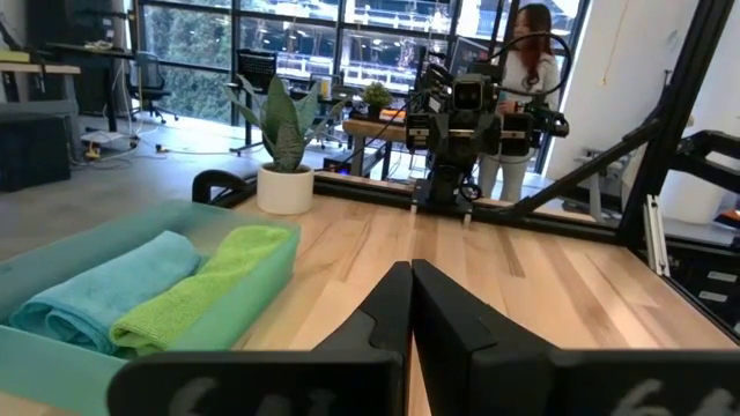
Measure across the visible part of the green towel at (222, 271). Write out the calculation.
True size ≈ 19.3 cm
Endpoints: (127, 346), (280, 227)
Size in pixels = sqrt((280 - 127)^2 + (346 - 227)^2) = 194 px
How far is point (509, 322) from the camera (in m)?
0.067
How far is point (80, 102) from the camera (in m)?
3.643
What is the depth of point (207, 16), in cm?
407.9
